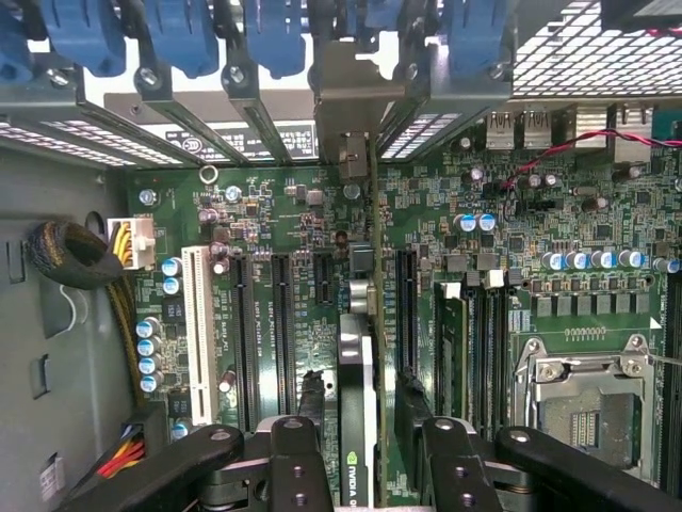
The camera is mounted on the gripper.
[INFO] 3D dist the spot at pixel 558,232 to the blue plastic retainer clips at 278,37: 18.0 cm.
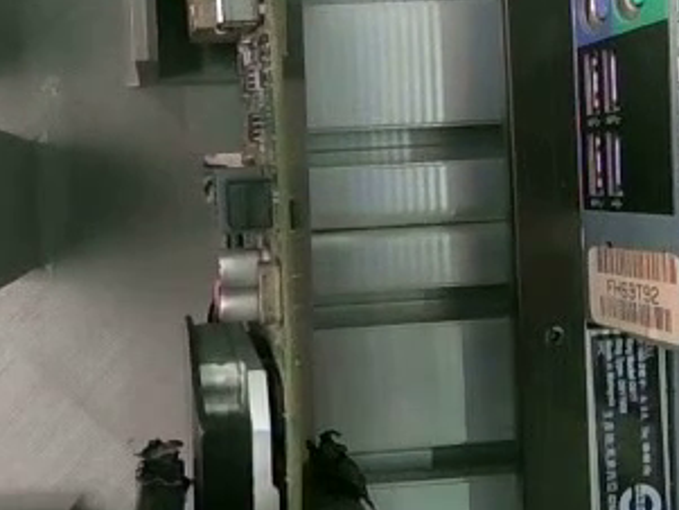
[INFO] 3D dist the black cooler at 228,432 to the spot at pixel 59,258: 8.6 cm.
